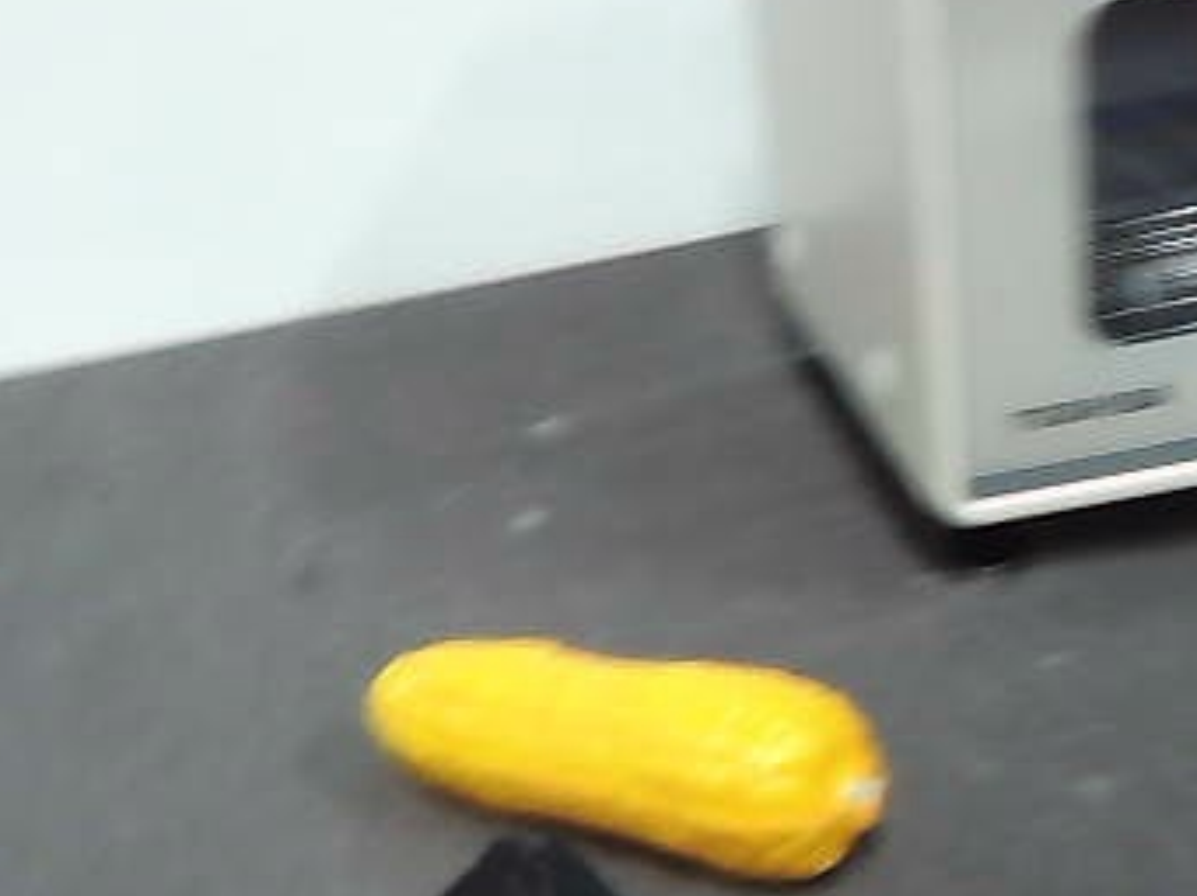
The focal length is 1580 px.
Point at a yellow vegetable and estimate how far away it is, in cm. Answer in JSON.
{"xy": [628, 757], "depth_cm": 35.2}
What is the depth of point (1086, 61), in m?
0.373
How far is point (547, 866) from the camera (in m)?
0.122
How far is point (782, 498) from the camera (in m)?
0.518
